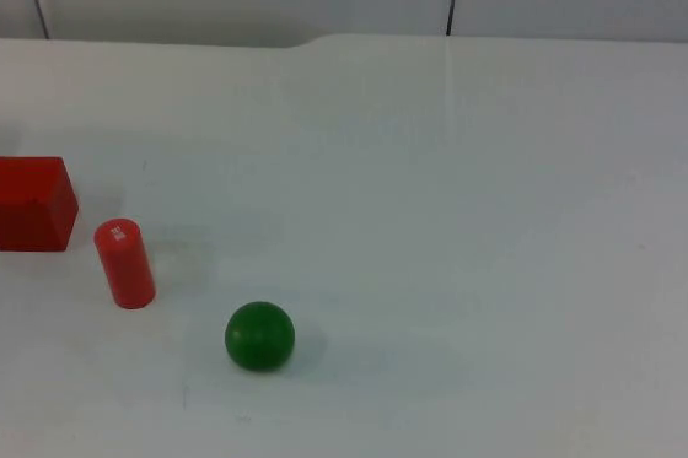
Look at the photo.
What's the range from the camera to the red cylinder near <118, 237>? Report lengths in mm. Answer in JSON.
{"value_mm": 470}
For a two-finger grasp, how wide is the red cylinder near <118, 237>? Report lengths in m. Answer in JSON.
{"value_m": 0.027}
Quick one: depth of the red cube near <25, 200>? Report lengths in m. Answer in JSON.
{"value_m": 0.511}
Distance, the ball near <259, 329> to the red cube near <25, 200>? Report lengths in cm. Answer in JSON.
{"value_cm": 19.1}
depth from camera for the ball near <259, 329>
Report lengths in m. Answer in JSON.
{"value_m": 0.458}
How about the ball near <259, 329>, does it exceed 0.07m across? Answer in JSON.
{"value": false}
